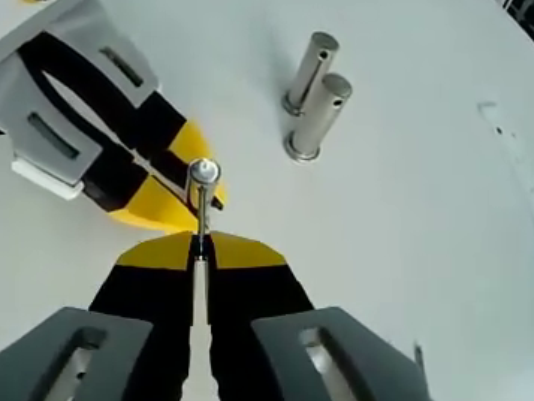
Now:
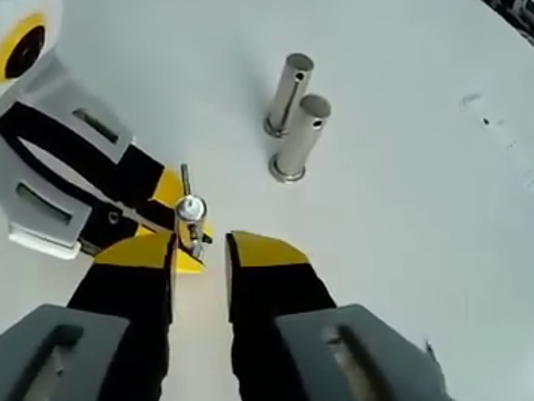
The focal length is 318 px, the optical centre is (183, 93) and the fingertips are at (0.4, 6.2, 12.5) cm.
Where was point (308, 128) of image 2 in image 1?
[328, 107]
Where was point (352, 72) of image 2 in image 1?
[373, 60]
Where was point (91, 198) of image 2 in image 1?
[104, 138]
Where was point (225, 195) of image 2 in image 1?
[239, 164]
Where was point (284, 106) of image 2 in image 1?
[305, 84]
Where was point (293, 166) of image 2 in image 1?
[308, 146]
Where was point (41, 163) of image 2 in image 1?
[58, 96]
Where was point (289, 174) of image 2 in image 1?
[303, 153]
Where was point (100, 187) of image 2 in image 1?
[115, 129]
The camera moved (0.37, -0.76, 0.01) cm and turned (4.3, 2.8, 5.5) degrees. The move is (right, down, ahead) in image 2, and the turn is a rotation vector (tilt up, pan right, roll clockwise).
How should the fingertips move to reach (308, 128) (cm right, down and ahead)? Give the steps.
In image 1: (328, 107)
Lens distortion: too large to triangulate
Depth ≈ 17.3 cm
Right of the camera ≈ 7.2 cm
Down from the camera ≈ 2.0 cm
From the fingertips = (right, down, depth) − fingertips = (7.2, 2.0, 17.3) − (0.4, 6.2, 12.5) = (6.8, -4.2, 4.8) cm
If I closed now, would that point be between the fingertips? no
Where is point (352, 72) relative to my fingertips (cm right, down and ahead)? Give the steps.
In image 1: (373, 60)
Lens distortion: too large to triangulate
Depth ≈ 30.1 cm
Right of the camera ≈ 17.7 cm
Down from the camera ≈ -2.2 cm
From the fingertips = (right, down, depth) − fingertips = (17.7, -2.2, 30.1) − (0.4, 6.2, 12.5) = (17.3, -8.4, 17.6) cm
If I closed now, would that point be between the fingertips? no
